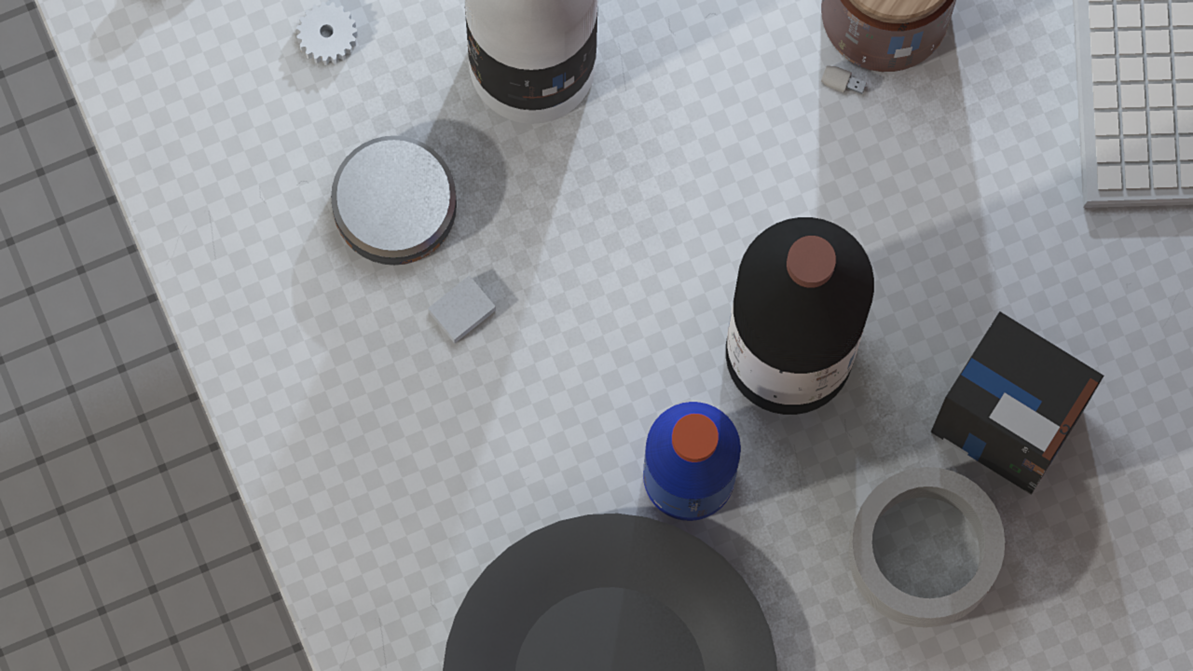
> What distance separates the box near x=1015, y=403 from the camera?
approx. 3.31 metres
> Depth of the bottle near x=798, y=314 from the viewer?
approx. 3.19 metres
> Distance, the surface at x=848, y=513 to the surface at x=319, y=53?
approx. 0.48 metres
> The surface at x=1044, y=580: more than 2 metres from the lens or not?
yes
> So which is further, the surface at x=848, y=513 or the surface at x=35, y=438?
the surface at x=35, y=438
